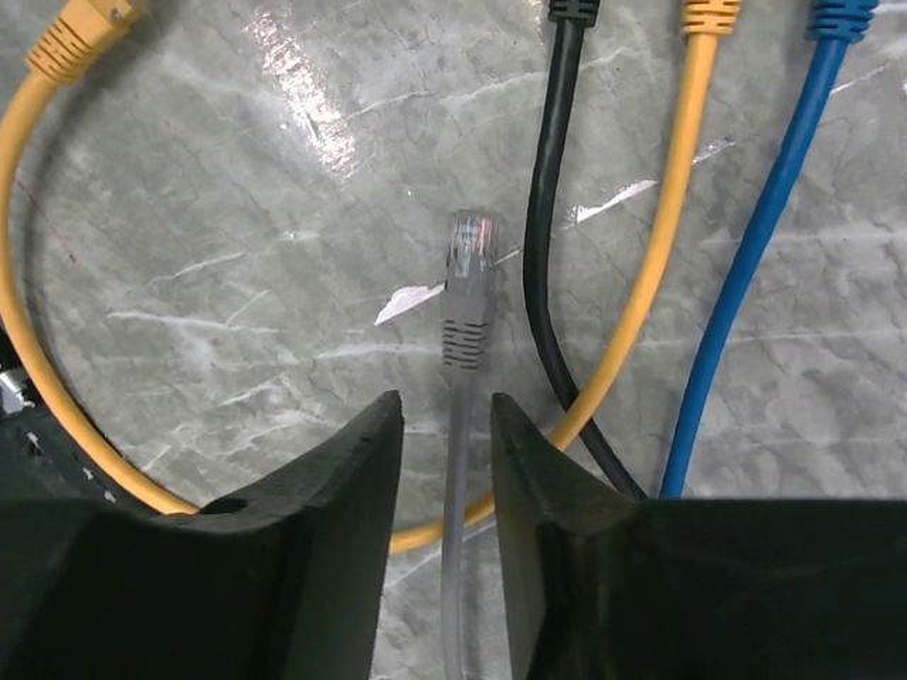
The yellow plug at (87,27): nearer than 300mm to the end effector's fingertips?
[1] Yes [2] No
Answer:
1
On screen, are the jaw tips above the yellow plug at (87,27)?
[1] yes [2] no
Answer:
2
